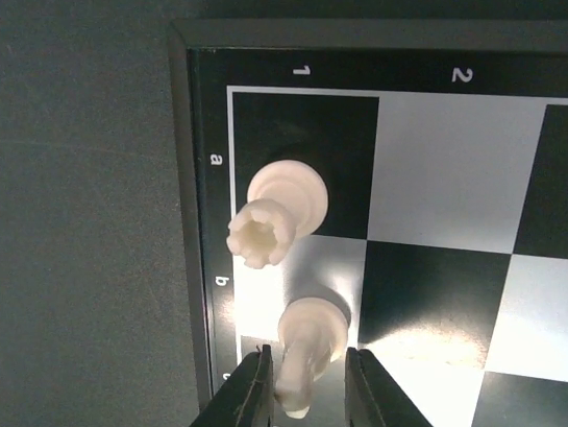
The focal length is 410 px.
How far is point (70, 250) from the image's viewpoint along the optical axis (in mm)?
136

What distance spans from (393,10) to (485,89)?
0.095ft

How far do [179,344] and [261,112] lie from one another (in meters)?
0.088

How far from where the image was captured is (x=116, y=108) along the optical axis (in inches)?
4.54

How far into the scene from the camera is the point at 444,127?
8.2 cm

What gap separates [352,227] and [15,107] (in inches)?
4.15

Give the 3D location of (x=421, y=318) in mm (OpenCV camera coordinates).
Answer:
(33, 25, 96)

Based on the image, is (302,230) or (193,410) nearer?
(302,230)

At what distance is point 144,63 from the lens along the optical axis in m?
0.109

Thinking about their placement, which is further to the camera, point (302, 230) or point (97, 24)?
point (97, 24)

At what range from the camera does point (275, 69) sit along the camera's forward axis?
0.283 feet

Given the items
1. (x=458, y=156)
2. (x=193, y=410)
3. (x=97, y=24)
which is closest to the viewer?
(x=458, y=156)

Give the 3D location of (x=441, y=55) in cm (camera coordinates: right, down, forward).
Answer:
(3.0, -3.0, 7.8)

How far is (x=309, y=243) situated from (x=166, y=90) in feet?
0.184

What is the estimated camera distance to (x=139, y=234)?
0.419ft

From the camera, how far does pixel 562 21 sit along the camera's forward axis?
0.073 metres

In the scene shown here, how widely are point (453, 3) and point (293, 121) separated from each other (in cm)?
4.3

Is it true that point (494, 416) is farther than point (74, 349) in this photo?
No

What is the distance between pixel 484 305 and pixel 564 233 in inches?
0.90

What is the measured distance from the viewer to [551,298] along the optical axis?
0.088 metres

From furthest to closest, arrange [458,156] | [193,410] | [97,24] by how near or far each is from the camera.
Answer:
[193,410], [97,24], [458,156]

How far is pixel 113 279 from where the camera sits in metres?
0.136

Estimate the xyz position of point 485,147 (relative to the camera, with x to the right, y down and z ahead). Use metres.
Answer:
(0.041, -0.013, 0.081)
